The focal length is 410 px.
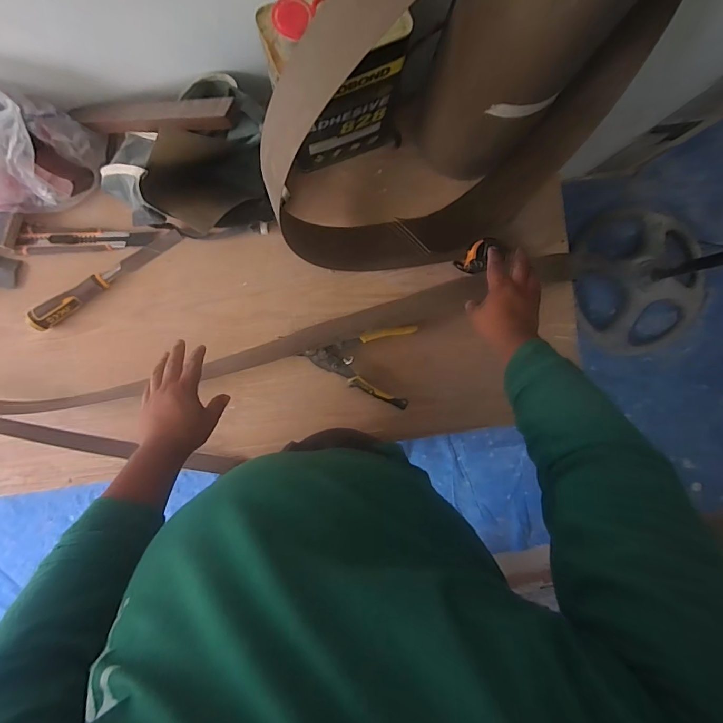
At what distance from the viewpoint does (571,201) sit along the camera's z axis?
4.405ft

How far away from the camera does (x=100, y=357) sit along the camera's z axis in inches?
27.68

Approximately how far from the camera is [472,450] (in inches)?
55.17

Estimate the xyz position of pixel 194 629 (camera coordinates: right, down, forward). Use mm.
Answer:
(-93, 150, 232)

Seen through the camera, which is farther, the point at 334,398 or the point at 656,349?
the point at 656,349

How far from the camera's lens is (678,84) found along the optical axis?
970 millimetres

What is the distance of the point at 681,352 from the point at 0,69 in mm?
1881

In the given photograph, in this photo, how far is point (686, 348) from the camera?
1443mm

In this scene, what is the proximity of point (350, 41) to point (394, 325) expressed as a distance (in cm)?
40.3

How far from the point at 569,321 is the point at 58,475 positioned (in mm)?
932

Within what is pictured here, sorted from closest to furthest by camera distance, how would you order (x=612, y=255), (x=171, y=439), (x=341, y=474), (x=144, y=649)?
(x=144, y=649) < (x=341, y=474) < (x=171, y=439) < (x=612, y=255)

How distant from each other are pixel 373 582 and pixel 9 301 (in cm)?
78.6

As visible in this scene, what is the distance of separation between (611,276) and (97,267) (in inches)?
56.26

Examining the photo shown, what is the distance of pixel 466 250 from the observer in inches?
29.01

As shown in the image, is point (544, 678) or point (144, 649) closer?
point (544, 678)

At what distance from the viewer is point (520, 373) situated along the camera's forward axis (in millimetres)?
480

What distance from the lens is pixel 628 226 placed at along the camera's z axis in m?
1.353

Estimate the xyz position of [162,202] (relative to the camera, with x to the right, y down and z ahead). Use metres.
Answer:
(-0.256, -0.204, 0.531)

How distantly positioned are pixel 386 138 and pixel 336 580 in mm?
695

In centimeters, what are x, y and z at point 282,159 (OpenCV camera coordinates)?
(-9.1, -23.1, 47.6)

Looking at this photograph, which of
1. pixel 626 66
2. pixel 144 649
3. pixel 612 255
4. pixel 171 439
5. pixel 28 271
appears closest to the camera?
pixel 144 649

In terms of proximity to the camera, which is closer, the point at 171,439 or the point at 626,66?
the point at 171,439

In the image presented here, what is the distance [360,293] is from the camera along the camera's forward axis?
28.77 inches
